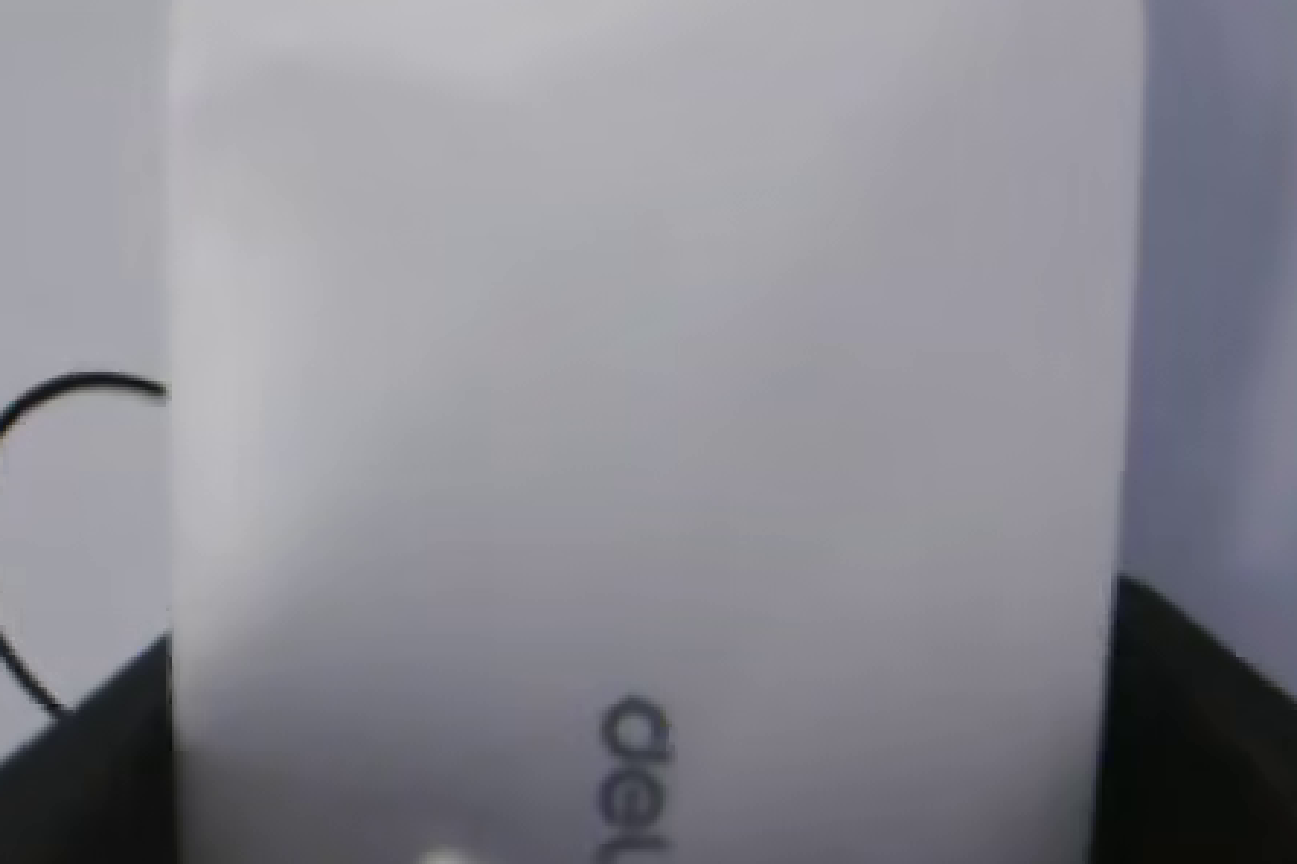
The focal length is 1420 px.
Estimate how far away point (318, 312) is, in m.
0.092
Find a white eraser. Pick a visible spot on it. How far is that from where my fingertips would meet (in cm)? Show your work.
Where the fingertips would meet: at (670, 671), depth: about 12.1 cm
White eraser: at (655, 170), depth: about 9.2 cm
Ahead = object depth - fingertip depth = 9.2 - 12.1 = -2.9 cm
Right of the fingertips: about -0.1 cm
Down from the fingertips: about -3.8 cm
Distance = sqrt(ahead^2 + right^2 + down^2) = sqrt((-2.9)^2 + (-0.1)^2 + (-3.8)^2) = 4.8 cm
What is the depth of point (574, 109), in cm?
9.1
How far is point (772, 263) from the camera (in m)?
0.093
